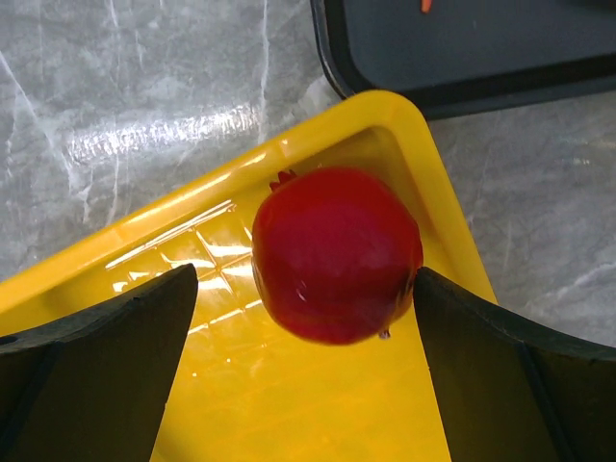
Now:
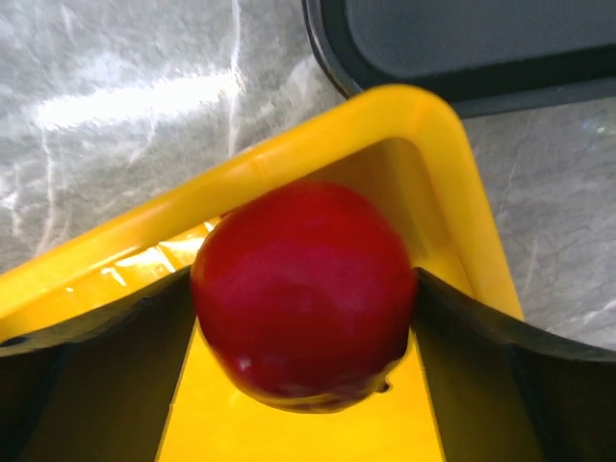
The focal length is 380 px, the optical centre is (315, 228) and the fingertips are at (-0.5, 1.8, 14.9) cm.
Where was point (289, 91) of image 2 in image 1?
[305, 104]
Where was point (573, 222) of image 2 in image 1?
[539, 207]
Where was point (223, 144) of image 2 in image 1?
[253, 145]
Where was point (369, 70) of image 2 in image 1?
[364, 84]
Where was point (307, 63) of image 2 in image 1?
[319, 82]
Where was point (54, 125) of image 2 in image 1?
[123, 133]
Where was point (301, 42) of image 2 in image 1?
[315, 67]
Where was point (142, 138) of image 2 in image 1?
[191, 142]
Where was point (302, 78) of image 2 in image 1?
[315, 93]
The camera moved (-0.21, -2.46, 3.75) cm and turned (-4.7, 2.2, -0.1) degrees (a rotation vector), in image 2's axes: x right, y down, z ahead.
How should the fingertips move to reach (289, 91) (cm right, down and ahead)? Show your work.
Match in image 1: (305, 104)
Lens distortion: small
Without the rotation = (305, 104) rotated by (4.7, -2.2, 0.1) degrees = (290, 68)
Parallax in y = 68 - 91 = -23 px
Pixels from centre = 68 - 228 = -160 px
Depth = (focal length × move down - pixels from centre × move ahead) / parallax = (380 × (-2.46) - (-160) × 3.75) / (-23) = (-934.8 - (-600)) / (-23) = -334.8 / (-23) = 14.6 cm
Right of the camera = (x - centre x) × depth / focal length = (289 - 315) × 14.6 / 380 = -1.0 cm
Down from the camera = (y - centre y) × depth / focal length = (91 - 228) × 14.6 / 380 = -5.3 cm
Offset = (right, down, depth) - fingertips = (-1.0, -5.3, 14.6) - (-0.5, 1.8, 14.9) = (-0.5, -7.1, -0.3) cm
Between the fingers? no
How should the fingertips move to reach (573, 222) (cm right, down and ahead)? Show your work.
Match in image 1: (539, 207)
Lens distortion: small
Without the rotation = (539, 207) rotated by (4.7, -2.2, 0.1) degrees = (521, 177)
Parallax in x = 521 - 573 = -52 px
Pixels from centre = 521 - 315 = 206 px
Depth = (focal length × move right - pixels from centre × move ahead) / parallax = (380 × (-0.21) - 206 × 3.75) / (-52) = (-79.8 - 772.5) / (-52) = -852.3 / (-52) = 16.4 cm
Right of the camera ≈ 11.3 cm
Down from the camera ≈ -0.3 cm
Offset = (right, down, depth) - fingertips = (11.3, -0.3, 16.4) - (-0.5, 1.8, 14.9) = (11.8, -2.1, 1.5) cm
Between the fingers? no
